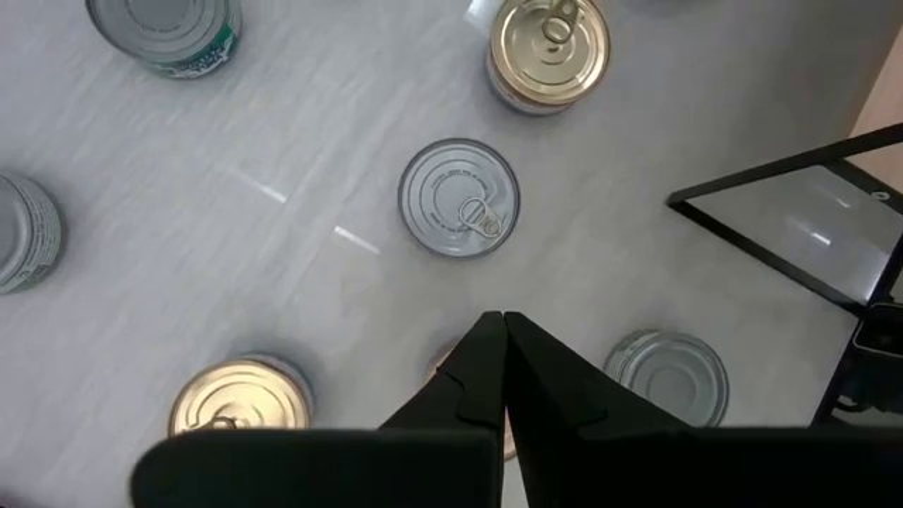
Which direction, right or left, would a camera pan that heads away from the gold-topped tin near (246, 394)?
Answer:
right
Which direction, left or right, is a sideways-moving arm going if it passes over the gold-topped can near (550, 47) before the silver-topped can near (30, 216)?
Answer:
left
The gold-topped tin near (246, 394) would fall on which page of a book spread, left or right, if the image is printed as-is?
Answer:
left
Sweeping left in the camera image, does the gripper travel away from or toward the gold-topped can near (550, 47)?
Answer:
away from
